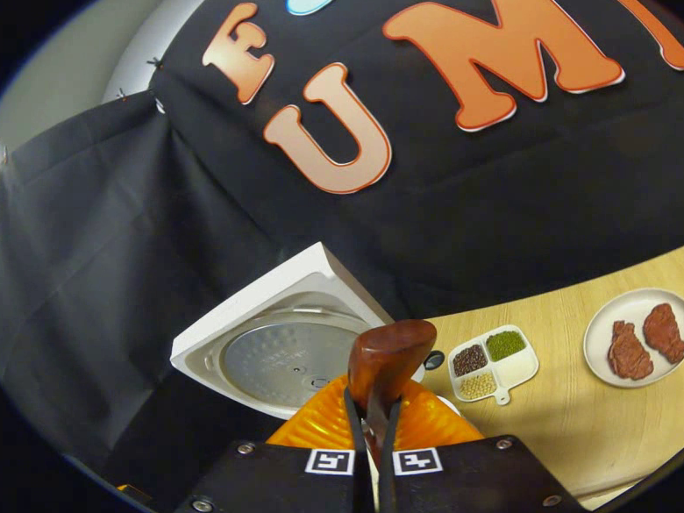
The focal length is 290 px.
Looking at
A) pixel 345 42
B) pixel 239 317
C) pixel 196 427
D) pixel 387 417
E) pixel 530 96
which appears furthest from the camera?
pixel 196 427

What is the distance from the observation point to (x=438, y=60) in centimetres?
36.9

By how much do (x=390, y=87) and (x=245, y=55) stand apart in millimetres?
431

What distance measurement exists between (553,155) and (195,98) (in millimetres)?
1028

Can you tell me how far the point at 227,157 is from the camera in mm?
800

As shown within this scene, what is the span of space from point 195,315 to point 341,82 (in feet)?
2.443

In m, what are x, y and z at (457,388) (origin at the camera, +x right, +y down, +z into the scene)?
(0.208, 0.284, 0.442)

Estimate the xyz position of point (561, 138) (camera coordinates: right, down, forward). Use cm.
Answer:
(39.0, -24.2, 35.0)

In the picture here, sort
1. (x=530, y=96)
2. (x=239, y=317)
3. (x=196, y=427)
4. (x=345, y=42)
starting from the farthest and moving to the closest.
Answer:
(x=196, y=427) > (x=345, y=42) > (x=530, y=96) > (x=239, y=317)

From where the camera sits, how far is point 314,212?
2.636ft

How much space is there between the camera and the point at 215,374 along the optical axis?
26.8 centimetres

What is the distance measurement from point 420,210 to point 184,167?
77.5cm

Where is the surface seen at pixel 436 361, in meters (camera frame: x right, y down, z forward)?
(0.199, 0.262, 0.550)

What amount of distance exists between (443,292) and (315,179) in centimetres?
50.1

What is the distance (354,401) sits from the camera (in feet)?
0.347

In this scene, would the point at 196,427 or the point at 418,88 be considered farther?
the point at 196,427

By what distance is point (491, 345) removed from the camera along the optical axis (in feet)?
1.550

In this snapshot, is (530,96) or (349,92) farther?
(349,92)

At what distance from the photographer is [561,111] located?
317 mm

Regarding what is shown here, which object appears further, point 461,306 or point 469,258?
point 461,306

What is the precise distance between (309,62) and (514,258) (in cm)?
69.6

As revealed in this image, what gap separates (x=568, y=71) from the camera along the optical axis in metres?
0.254

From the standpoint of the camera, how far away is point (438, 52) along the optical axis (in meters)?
0.356
